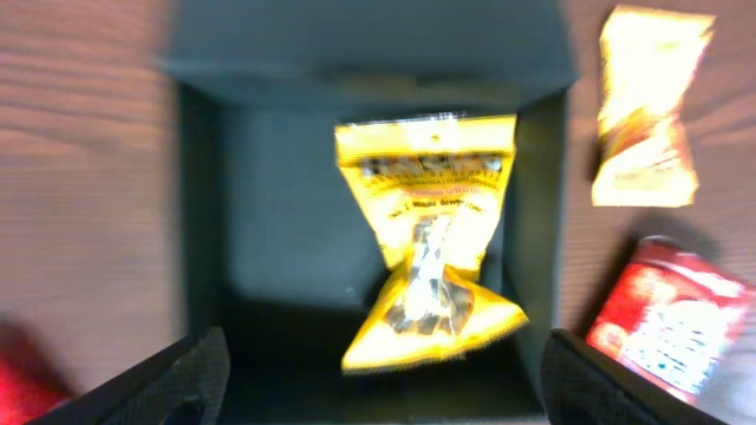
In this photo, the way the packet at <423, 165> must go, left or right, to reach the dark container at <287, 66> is left.
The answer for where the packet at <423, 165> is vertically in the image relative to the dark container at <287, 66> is down.
